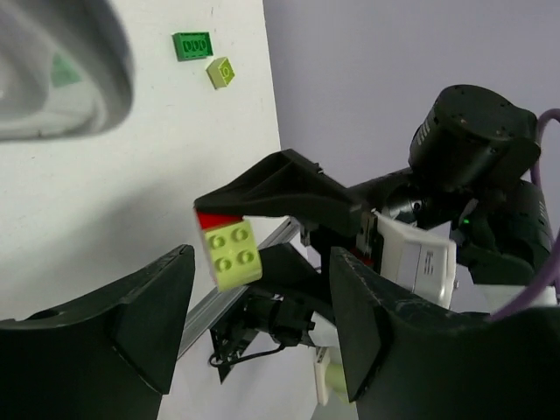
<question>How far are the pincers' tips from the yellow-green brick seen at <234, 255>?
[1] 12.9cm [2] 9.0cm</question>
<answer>[2]</answer>
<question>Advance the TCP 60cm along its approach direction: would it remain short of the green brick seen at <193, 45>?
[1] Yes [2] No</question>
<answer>[2]</answer>
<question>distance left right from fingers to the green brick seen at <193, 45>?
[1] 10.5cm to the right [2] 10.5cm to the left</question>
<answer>[2]</answer>
